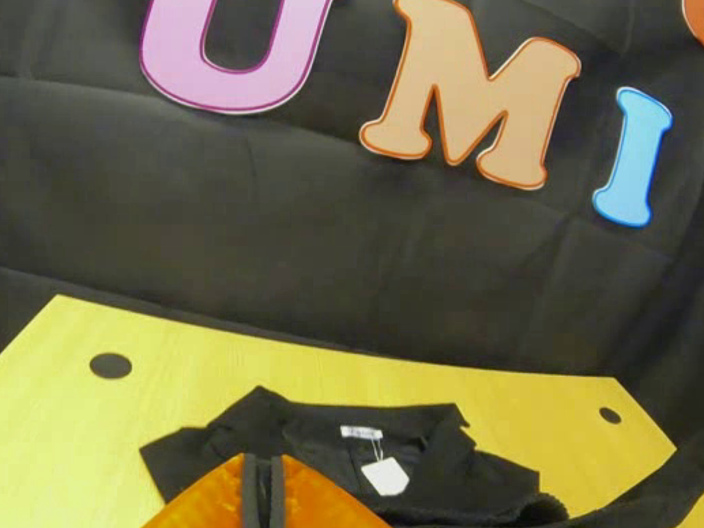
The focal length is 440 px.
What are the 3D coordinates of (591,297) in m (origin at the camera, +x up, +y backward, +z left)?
(-0.077, -0.801, -0.506)

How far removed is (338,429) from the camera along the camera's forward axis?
488 millimetres

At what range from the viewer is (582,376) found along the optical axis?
901mm

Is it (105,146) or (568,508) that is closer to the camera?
(568,508)

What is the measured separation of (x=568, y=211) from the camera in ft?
2.331

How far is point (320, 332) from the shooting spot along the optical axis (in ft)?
2.320

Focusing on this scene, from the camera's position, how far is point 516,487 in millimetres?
433

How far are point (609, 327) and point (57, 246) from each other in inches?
43.81

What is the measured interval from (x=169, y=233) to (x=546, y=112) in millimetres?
647

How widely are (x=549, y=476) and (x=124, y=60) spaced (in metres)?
0.903

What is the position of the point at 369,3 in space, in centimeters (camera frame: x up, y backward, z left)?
(43.0, -52.6, -4.7)

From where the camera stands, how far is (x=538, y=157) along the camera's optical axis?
656mm

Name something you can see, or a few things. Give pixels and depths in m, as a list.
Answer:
- black garment (433, 462): 0.462 m
- wooden table (12, 476): 0.240 m

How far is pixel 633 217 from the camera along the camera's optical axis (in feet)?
2.455

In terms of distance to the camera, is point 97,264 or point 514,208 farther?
point 514,208

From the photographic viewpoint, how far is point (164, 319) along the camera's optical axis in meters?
0.642

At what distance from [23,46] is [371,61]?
21.53 inches

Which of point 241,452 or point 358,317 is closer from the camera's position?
point 241,452
